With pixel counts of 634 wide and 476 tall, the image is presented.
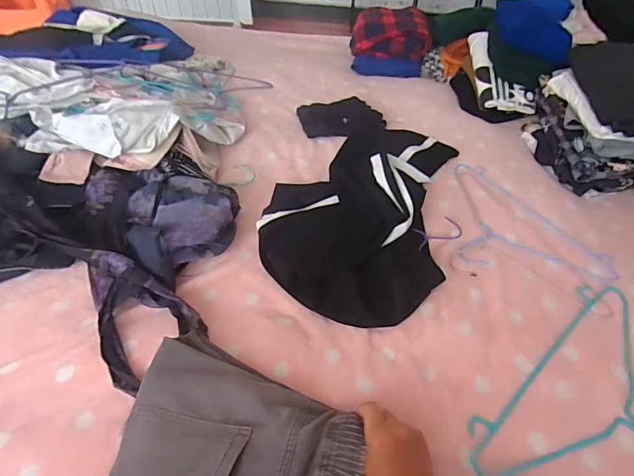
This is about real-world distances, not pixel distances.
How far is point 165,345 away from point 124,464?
141 mm

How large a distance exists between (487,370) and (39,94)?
95.4cm

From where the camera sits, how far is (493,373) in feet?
1.952

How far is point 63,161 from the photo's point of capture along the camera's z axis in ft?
2.781

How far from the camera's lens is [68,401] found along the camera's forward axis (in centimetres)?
59.2

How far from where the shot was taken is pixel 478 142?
1.025 meters

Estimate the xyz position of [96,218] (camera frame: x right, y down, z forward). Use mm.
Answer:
(-381, -34, 789)

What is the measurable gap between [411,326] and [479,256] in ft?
0.696

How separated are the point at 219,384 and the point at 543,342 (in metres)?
0.465

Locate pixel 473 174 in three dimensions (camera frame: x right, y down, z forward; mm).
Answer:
(350, -140, 940)

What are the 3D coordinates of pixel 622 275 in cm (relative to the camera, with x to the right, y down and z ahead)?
(54.2, 6.6, 72.9)

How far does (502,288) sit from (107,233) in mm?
674

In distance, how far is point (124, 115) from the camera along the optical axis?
0.814 metres

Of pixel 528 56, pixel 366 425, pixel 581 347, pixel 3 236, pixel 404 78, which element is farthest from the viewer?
pixel 404 78

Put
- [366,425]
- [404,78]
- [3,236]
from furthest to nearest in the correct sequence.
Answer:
[404,78]
[3,236]
[366,425]

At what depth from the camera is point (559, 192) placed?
914mm

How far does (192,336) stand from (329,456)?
24.2cm

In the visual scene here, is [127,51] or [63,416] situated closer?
[63,416]

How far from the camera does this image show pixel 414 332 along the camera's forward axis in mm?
649

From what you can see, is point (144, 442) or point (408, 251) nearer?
point (144, 442)

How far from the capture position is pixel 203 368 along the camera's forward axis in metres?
0.563

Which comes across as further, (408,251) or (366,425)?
(408,251)

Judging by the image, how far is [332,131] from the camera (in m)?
1.033
